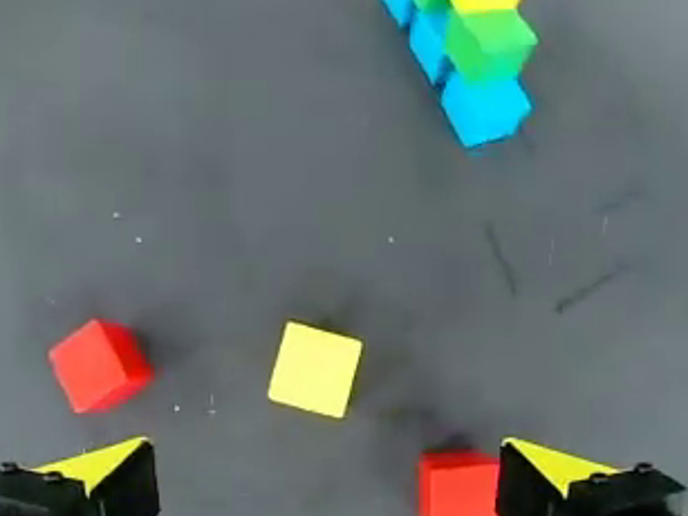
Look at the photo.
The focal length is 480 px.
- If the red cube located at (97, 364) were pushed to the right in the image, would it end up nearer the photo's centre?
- Yes.
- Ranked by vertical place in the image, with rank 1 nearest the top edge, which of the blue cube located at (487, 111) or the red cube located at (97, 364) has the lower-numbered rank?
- The blue cube.
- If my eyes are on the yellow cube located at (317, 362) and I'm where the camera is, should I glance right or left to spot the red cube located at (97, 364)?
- Left.
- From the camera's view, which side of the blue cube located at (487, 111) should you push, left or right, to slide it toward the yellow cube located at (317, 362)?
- Right.
